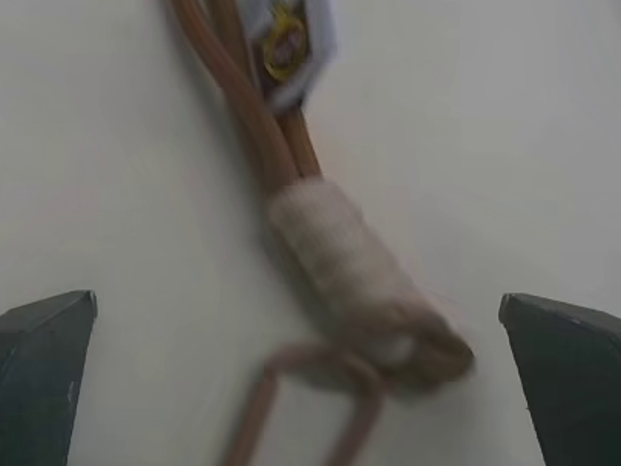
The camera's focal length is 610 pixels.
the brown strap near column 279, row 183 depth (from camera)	11.1 cm
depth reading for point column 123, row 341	10.0 cm
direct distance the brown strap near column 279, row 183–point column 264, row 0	4.0 cm
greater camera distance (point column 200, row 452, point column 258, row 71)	point column 258, row 71
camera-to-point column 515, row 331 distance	9.5 cm
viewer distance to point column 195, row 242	10.9 cm
